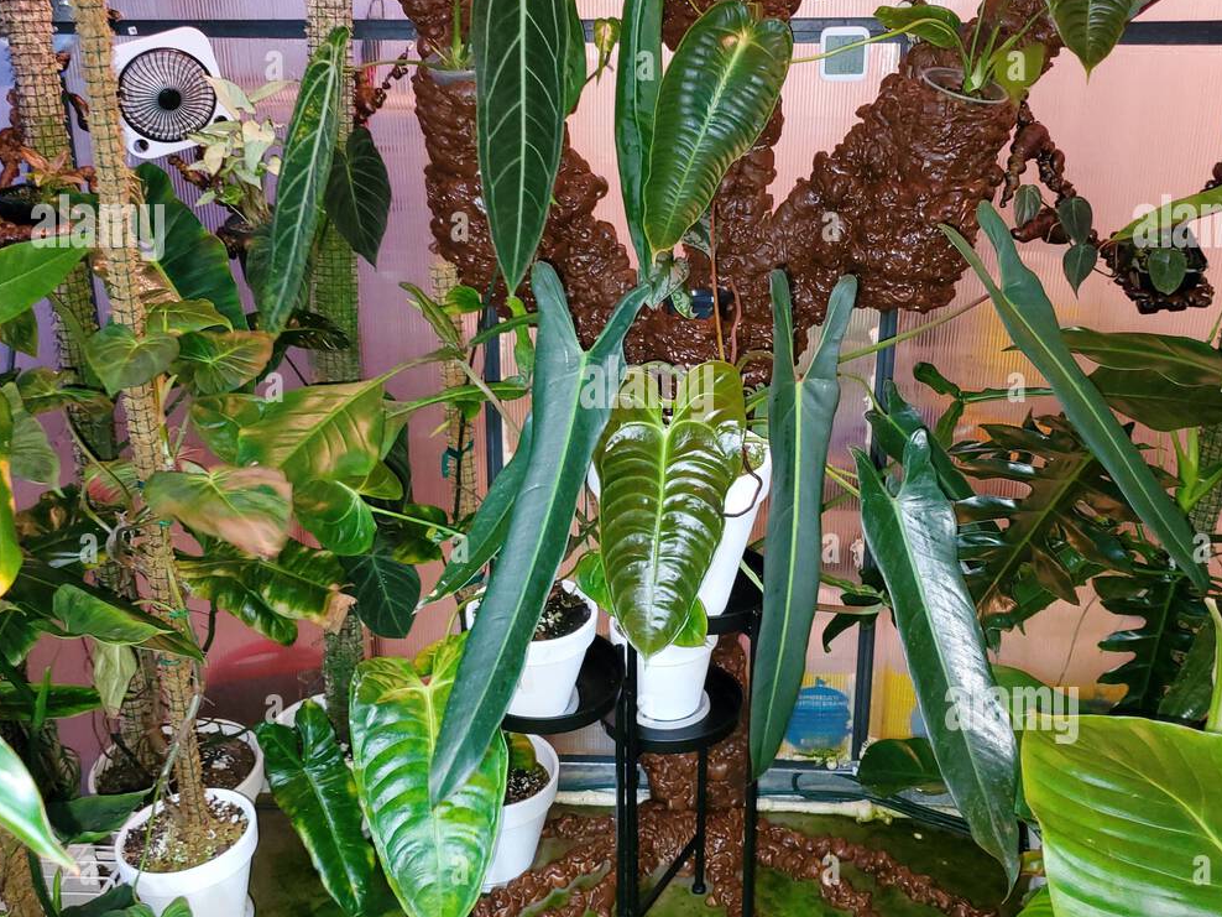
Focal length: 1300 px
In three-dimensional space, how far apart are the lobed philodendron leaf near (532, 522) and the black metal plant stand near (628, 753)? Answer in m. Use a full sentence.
The segment joining the lobed philodendron leaf near (532, 522) and the black metal plant stand near (628, 753) has a length of 0.70 metres.
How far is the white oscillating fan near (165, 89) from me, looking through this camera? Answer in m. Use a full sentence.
The z-distance from the camera to the white oscillating fan near (165, 89) is 2.13 metres.
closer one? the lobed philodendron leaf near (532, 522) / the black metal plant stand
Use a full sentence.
Of the two, the lobed philodendron leaf near (532, 522) and the black metal plant stand, the one nearest the camera is the lobed philodendron leaf.
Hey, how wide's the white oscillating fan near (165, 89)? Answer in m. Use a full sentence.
The real width of the white oscillating fan near (165, 89) is roughly 0.21 metres.
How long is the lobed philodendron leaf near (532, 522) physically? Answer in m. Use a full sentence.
The actual length of the lobed philodendron leaf near (532, 522) is close to 0.52 metres.
